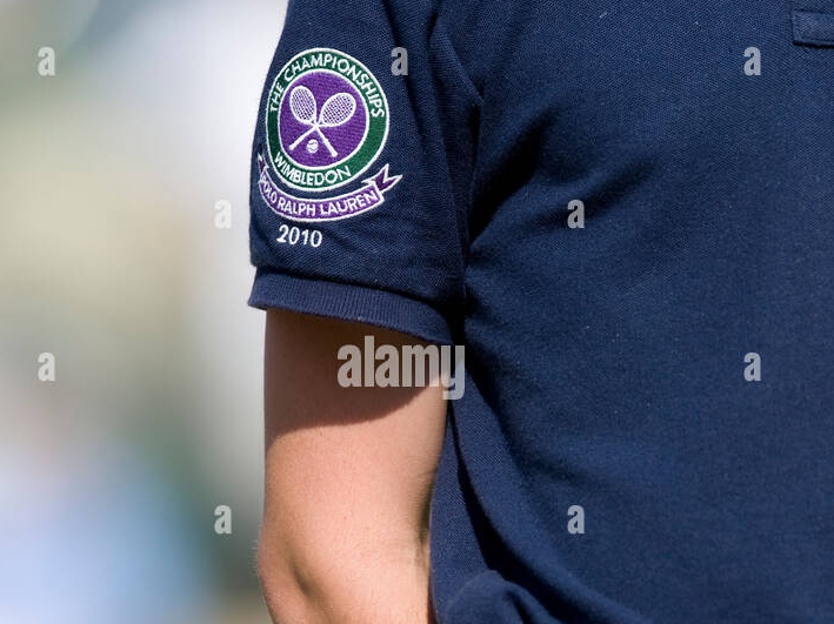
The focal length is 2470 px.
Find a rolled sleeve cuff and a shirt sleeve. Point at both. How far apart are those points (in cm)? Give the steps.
Rolled sleeve cuff: pixel (349, 304), depth: about 140.3 cm
Shirt sleeve: pixel (361, 146), depth: about 141.4 cm
Offset across the image: about 9.2 cm
Depth offset = 141.4 - 140.3 = 1.1 cm
Distance = sqrt(offset across the image^2 + depth offset^2) = sqrt(9.2^2 + 1.1^2) = 9.3 cm
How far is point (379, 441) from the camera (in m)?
1.464
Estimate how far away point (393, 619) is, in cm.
146.3
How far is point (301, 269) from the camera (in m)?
1.417
